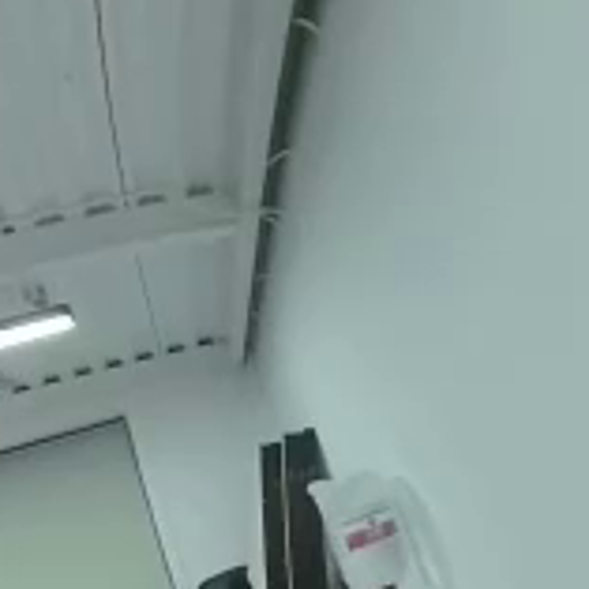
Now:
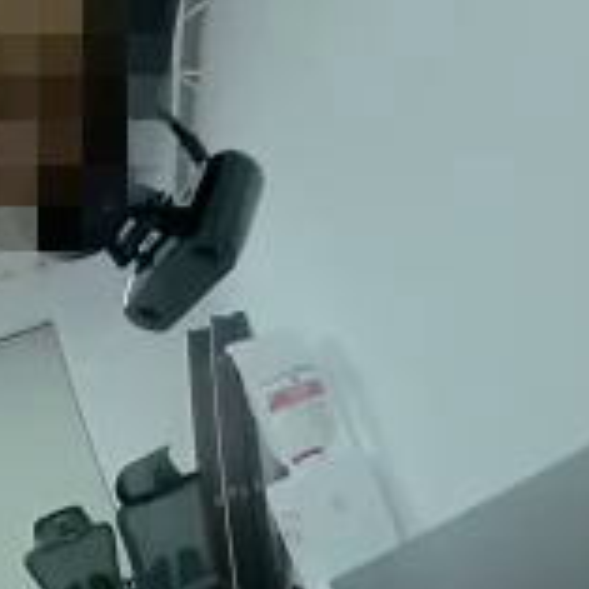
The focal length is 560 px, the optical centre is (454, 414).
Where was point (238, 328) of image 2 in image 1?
[310, 448]
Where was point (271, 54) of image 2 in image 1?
[355, 222]
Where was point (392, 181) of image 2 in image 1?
[472, 372]
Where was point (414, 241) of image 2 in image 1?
[493, 430]
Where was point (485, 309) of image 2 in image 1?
[559, 504]
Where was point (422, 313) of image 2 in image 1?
[497, 489]
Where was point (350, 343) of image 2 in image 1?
[425, 493]
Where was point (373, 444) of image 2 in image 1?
[441, 579]
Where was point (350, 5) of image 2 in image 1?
[435, 207]
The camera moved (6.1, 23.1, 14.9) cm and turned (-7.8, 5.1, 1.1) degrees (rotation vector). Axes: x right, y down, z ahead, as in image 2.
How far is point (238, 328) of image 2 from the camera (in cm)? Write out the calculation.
In image 1: (310, 448)
Lens distortion: too large to triangulate
Depth by eye ~ 280.0 cm
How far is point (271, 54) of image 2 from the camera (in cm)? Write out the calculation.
In image 1: (355, 222)
Lens distortion: too large to triangulate
Depth by eye ~ 148.6 cm
